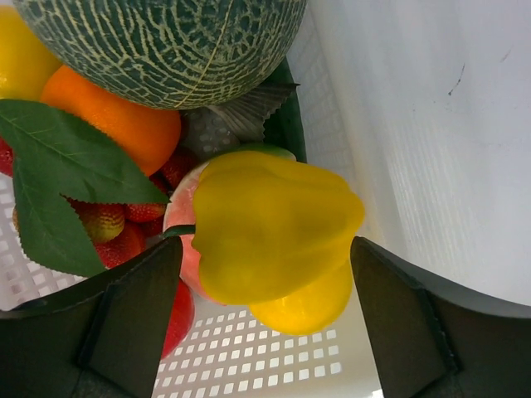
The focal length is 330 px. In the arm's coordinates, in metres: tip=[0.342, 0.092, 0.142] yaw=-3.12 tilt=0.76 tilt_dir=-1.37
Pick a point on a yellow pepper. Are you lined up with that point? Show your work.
Yellow pepper: at (279, 220)
Spot straight below the gripper: (265, 244)
Error right in the image ≈ 0.007 m
Error up in the image ≈ 0.014 m
Image right, in the arm's axes = (cos(yaw), sin(yaw)) = (cos(-3.12), sin(-3.12)) = (-1.000, -0.022)
Image up, in the arm's axes = (-sin(yaw), cos(yaw)) = (0.022, -1.000)
Move = error right × image right + error up × image up = 0.007 × (-1.000, -0.022) + 0.014 × (0.022, -1.000) = (-0.007, -0.014) m
Goal = tip + move = (0.342, 0.092) + (-0.007, -0.014) = (0.335, 0.078) m
Length of the move = √((-0.007)² + (-0.014)²) = 0.016 m
Lined up (within 0.02 m)? 0.016 < 0.02, so yes
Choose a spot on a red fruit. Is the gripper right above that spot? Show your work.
Red fruit: at (128, 245)
Spot straight below the gripper: (265, 244)
Error right in the image ≈ -0.105 m
Error up in the image ≈ -0.018 m
Image right, in the arm's axes = (cos(yaw), sin(yaw)) = (cos(-3.12), sin(-3.12)) = (-1.000, -0.022)
Image up, in the arm's axes = (-sin(yaw), cos(yaw)) = (0.022, -1.000)
Move = error right × image right + error up × image up = -0.105 × (-1.000, -0.022) + (-0.018) × (0.022, -1.000) = (0.105, 0.020) m
Goal = tip + move = (0.342, 0.092) + (0.105, 0.020) = (0.447, 0.112) m
Length of the move = √(0.105² + 0.020²) = 0.107 m
Lined up (within 0.02 m)? 0.107 ≥ 0.02, so no
